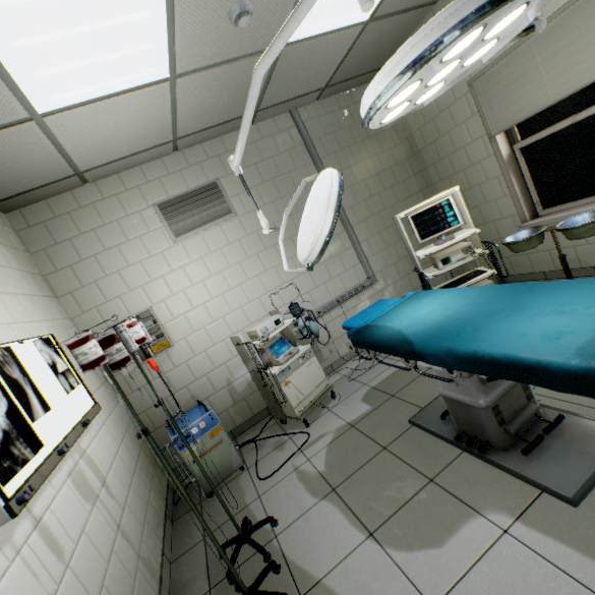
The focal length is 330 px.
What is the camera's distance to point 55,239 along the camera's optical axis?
336 cm

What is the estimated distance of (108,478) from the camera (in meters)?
2.29

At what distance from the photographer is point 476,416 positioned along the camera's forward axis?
2.00 metres

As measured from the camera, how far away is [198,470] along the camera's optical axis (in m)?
2.87

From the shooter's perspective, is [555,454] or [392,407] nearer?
[555,454]

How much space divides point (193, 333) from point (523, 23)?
3.58 meters

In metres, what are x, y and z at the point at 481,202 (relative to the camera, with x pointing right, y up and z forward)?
(2.34, 1.20, 4.18)

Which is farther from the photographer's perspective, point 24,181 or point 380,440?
point 24,181

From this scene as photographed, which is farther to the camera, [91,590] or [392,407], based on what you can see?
[392,407]

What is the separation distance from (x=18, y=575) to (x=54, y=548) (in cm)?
26

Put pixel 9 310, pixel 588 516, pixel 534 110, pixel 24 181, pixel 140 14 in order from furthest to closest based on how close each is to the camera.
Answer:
pixel 534 110, pixel 24 181, pixel 9 310, pixel 140 14, pixel 588 516

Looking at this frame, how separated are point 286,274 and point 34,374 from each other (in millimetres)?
2799

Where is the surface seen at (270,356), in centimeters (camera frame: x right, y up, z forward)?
(-29, -63, 343)

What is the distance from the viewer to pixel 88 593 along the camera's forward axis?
4.98ft

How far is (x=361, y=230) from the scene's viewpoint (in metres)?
4.59

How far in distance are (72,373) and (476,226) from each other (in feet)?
15.7

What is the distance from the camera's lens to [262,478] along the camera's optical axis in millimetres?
2864

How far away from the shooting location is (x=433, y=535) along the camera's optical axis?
1.73 m

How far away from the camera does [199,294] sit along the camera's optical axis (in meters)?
3.82

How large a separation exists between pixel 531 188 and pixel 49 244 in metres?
5.25

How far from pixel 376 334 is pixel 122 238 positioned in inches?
115

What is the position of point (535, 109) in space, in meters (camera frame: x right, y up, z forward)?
(2.31, 1.82, 3.21)

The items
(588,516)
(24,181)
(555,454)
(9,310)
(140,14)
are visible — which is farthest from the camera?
(24,181)
